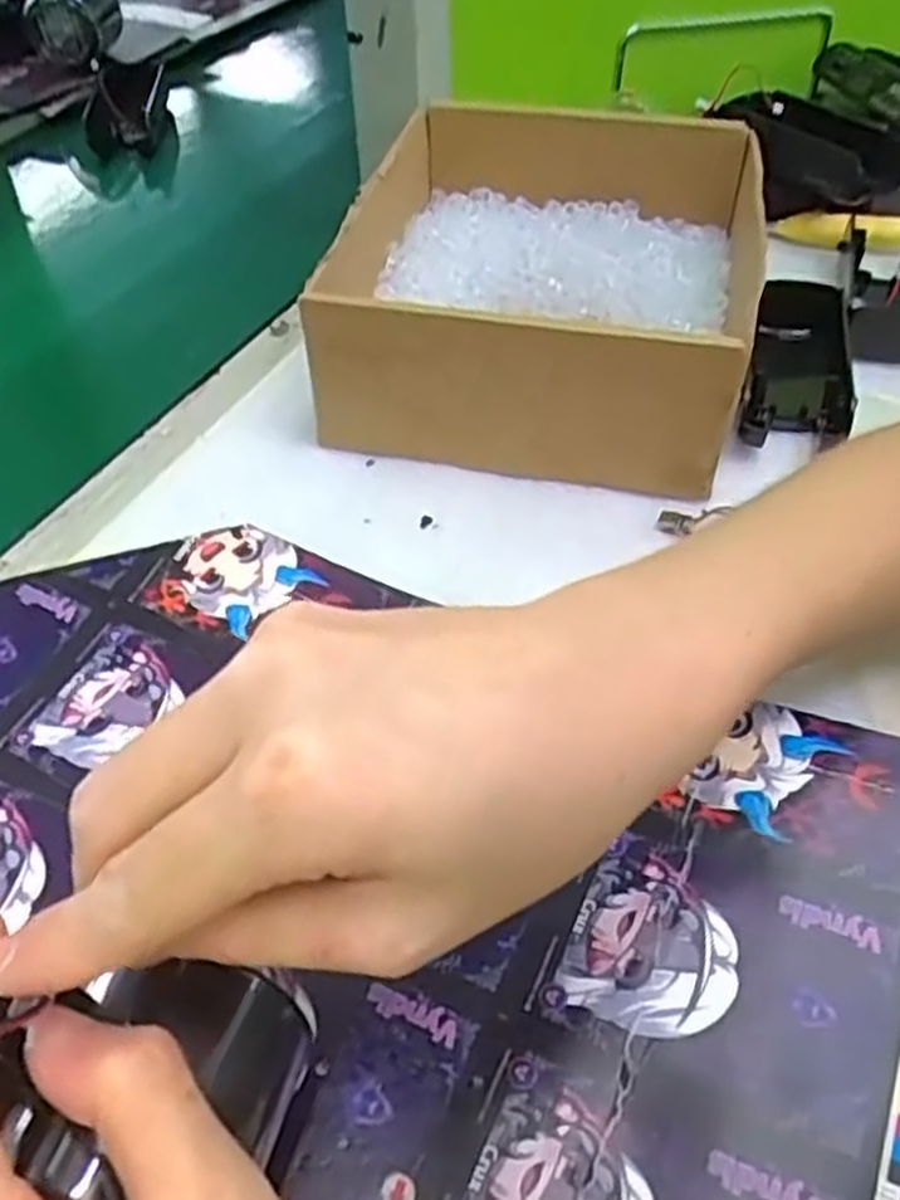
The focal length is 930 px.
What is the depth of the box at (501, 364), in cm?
44.2
